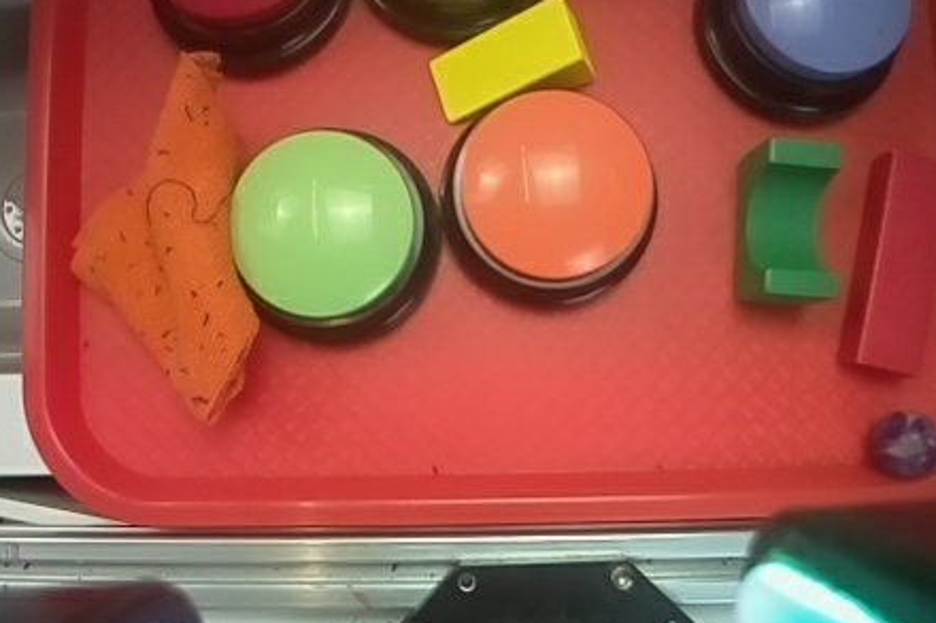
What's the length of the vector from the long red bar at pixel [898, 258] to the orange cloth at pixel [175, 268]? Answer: It comes to 28.3 centimeters.
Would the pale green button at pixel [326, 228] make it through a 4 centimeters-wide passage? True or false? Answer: False.
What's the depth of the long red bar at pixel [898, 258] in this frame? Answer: About 28.0 centimeters.
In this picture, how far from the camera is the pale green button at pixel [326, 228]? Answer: It's roughly 25.7 centimeters from the lens.
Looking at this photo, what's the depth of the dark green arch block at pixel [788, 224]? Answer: Estimated at 28.2 centimeters.
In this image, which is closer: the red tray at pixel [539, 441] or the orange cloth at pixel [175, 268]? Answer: the orange cloth
